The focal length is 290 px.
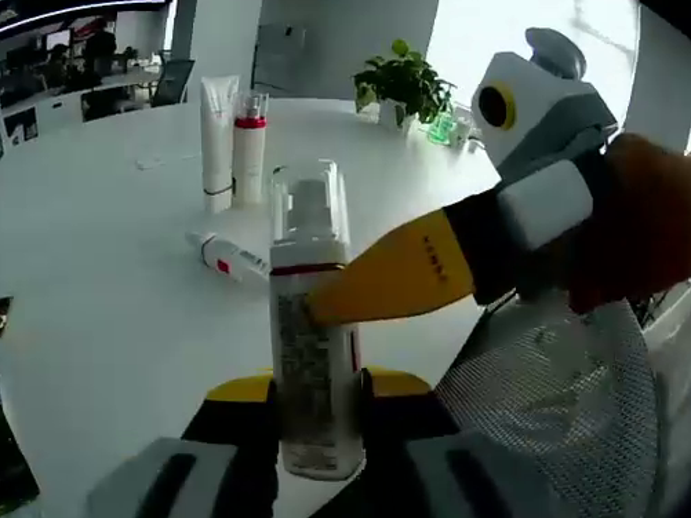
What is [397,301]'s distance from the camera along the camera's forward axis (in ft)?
0.25

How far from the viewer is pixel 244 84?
2.50m

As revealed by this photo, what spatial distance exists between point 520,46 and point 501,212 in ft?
8.36

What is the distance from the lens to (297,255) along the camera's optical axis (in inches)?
3.95

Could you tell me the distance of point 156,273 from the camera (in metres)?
0.27

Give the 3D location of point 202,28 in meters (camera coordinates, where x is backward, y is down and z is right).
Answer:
(-1.760, -2.072, -1.257)

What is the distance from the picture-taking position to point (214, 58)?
2071 mm

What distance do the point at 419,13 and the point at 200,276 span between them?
2.74m

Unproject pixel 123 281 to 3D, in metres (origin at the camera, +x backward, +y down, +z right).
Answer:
(-0.243, 0.029, -0.234)

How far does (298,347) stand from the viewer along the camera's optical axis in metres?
0.09

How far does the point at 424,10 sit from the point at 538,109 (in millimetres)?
2725

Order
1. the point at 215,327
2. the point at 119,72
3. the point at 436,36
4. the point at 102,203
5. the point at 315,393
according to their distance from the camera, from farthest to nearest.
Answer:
the point at 119,72
the point at 436,36
the point at 102,203
the point at 215,327
the point at 315,393

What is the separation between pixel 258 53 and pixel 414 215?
3525 mm

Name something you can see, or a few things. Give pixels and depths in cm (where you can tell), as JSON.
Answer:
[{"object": "round white desk", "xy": [97, 239], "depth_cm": 27.3}, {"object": "potted plant", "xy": [400, 81], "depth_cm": 89.9}, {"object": "red band", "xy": [306, 267]}, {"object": "clear-capped pump bottle", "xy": [315, 321]}, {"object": "red collar", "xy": [250, 123], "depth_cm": 32.9}, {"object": "tall white tube", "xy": [218, 141], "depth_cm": 30.9}]

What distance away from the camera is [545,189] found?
0.215 ft

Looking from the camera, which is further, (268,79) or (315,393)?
(268,79)

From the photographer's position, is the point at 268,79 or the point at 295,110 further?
the point at 268,79

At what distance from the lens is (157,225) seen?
12.81 inches
